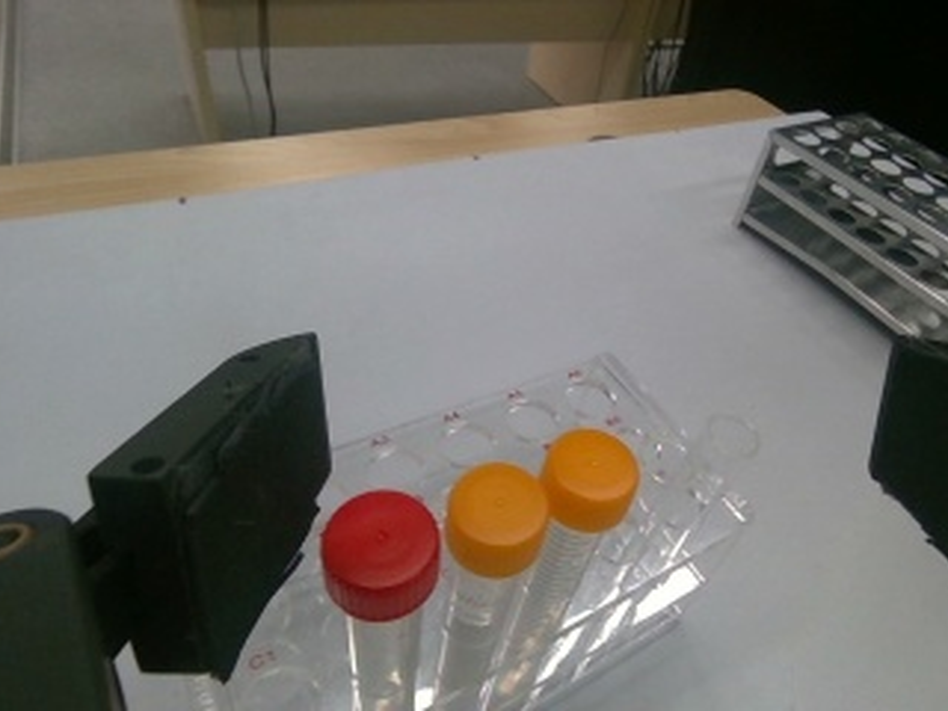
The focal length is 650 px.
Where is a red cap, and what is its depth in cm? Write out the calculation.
Pixel: (377, 540)
Opposite edges: (379, 493), (379, 620)
Apparent span = 620 - 493 = 127 px
True span ~ 2.2 cm
Depth = focal length * true span / apparent span = 650 * 2.2 / 127 = 11.3 cm
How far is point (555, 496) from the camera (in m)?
0.137
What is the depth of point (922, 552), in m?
0.284
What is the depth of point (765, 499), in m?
0.292
